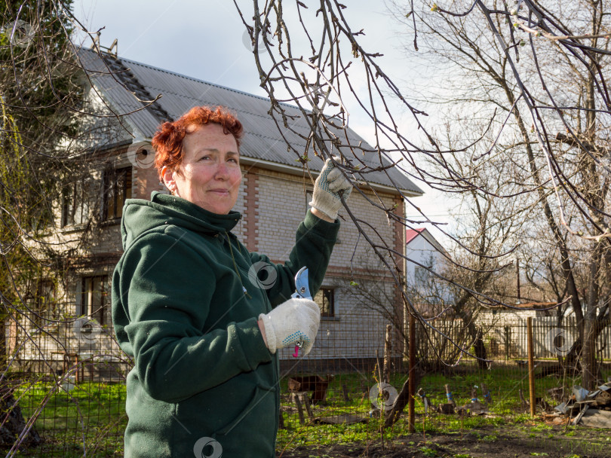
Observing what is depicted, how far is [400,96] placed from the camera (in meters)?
2.12

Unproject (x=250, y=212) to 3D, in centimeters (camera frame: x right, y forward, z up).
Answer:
(-140, 1486, 41)

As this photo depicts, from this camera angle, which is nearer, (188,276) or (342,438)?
(188,276)

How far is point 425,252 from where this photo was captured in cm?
2764

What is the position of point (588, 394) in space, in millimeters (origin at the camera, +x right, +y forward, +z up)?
(4059, 8430, -2373)

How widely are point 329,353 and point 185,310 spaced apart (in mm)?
5777

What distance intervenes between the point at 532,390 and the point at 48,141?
32.1 feet

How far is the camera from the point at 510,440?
6934mm

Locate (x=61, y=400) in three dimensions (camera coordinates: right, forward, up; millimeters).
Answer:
(-4032, 9719, -2835)

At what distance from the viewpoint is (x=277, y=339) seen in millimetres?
1686

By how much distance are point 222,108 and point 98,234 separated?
12.8 metres

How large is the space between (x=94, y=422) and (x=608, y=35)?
24.4 ft

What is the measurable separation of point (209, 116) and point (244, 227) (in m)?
12.5

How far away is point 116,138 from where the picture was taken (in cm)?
1271

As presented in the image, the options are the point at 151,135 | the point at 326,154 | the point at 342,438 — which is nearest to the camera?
the point at 326,154

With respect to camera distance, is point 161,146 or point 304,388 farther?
point 304,388

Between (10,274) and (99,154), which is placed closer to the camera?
(10,274)

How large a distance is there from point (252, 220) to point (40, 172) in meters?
5.15

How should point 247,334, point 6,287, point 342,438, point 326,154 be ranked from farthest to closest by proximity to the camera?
point 6,287 → point 342,438 → point 326,154 → point 247,334

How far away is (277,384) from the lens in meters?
2.09

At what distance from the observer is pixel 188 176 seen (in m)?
2.09

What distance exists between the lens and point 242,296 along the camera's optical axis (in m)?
2.04

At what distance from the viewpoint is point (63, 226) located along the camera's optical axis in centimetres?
1477
